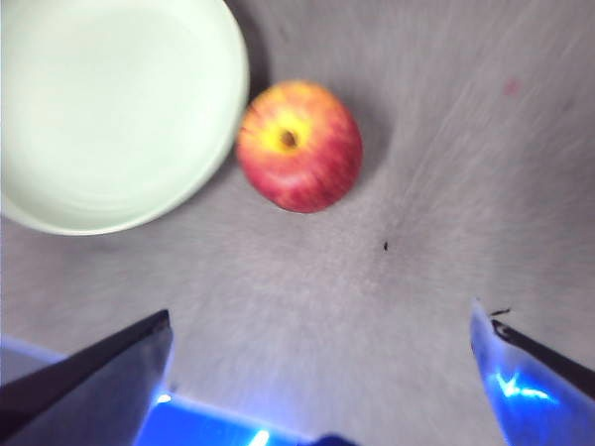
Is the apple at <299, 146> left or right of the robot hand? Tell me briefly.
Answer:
The apple at <299, 146> is positioned to the gripper's left.
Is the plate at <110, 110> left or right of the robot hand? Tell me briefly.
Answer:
The plate at <110, 110> is positioned to the gripper's left.
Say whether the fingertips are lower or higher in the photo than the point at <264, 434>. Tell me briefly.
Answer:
In the photo, the fingertips appear higher than the point at <264, 434>.
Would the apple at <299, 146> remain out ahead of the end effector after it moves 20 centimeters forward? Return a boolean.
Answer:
False
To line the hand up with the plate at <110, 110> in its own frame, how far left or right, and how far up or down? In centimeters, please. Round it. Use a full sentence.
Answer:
Move the gripper 15 centimeters to the left and 4 centimeters up.
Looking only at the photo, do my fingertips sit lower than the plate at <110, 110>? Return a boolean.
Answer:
True.
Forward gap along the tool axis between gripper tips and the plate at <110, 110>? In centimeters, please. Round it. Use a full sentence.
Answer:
The remaining forward travel before the fingers are even with the plate at <110, 110> is 21 centimeters.
